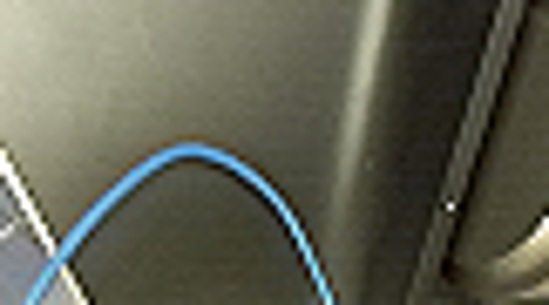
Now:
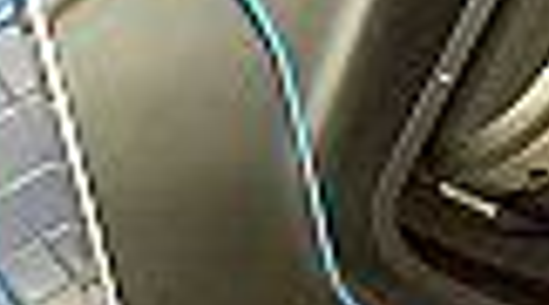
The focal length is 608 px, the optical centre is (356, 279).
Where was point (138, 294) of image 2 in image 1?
out of view
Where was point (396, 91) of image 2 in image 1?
[403, 223]
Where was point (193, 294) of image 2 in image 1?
out of view
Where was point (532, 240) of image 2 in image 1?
out of view
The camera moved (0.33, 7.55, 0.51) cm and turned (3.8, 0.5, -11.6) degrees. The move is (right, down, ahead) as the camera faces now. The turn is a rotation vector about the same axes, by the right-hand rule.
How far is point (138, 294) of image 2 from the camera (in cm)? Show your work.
Same point in image 1: out of view, so can't triangulate
Depth ≈ 25.6 cm
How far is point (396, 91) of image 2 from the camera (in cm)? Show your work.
Same point in image 1: (403, 223)
Lens distortion: small
Without the rotation = (403, 223) rotated by (-3.8, -0.5, 11.6) degrees = (404, 273)
Disparity in y = 273 - 91 = 182 px
Pixels from centre = 273 - 279 = -6 px
Depth = (focal length · move down - pixels from centre · move ahead) / disparity = (608 · 7.55 - (-6) · 0.51) / 182 = (4590.4 - (-3.06)) / 182 = 4593.46 / 182 = 25.2 cm
